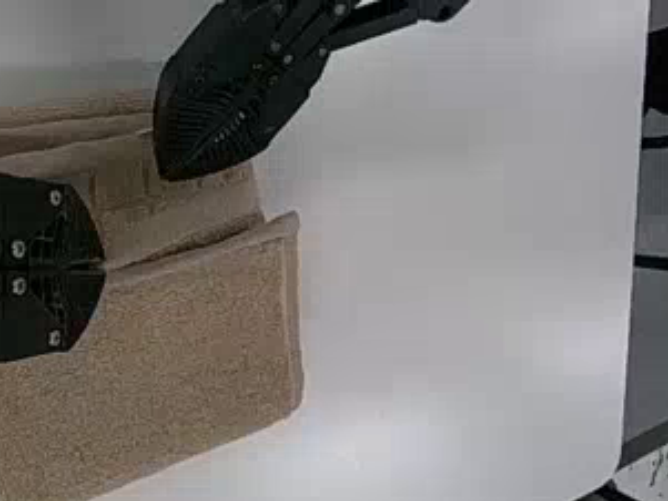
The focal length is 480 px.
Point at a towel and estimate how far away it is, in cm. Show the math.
Position in the image: (176, 377)
Edges: (98, 96), (136, 478)
Apparent size = √((136 - 98)² + (478 - 96)²) = 384 px
Real size ≈ 22.1 cm
Depth = focal length · real size / apparent size = 480 · 22.1 / 384 = 27.6 cm
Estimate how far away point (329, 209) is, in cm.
34.7
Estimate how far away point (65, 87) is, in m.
0.267
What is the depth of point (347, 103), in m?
0.341
